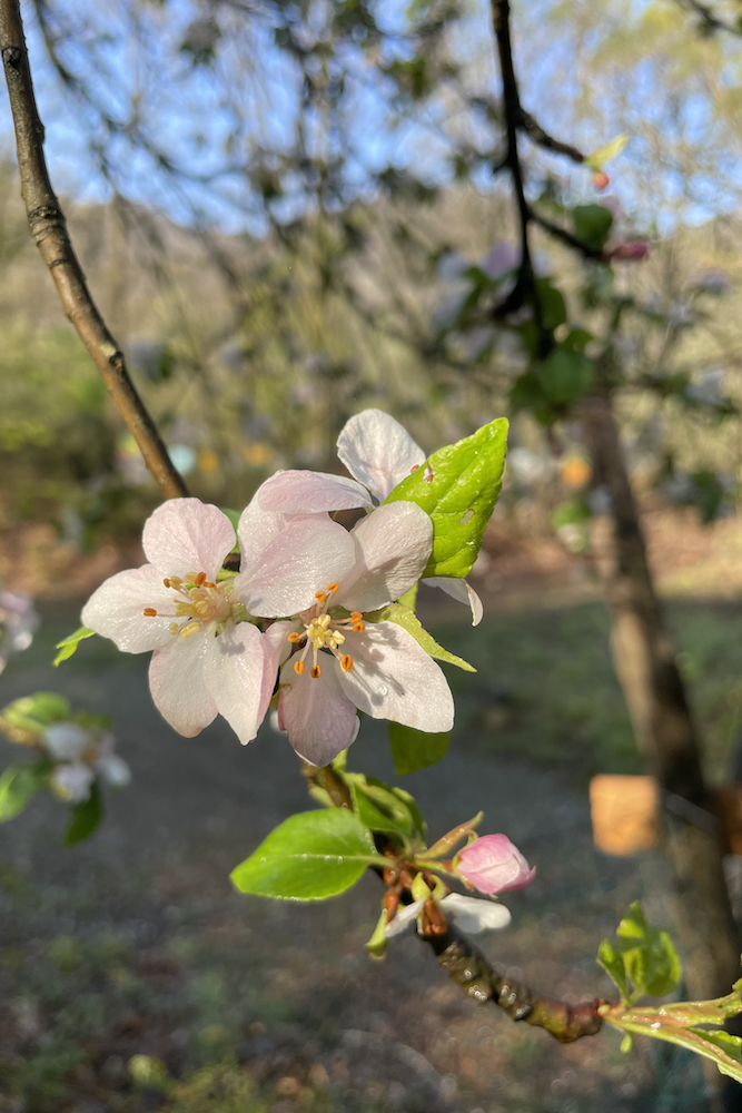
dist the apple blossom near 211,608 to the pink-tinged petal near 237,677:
1.6 centimeters.
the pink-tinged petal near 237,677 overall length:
2.3 centimeters.
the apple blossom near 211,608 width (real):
4.3 centimeters.
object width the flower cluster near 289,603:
6.3 centimeters.
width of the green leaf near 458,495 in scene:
1.7 centimeters.
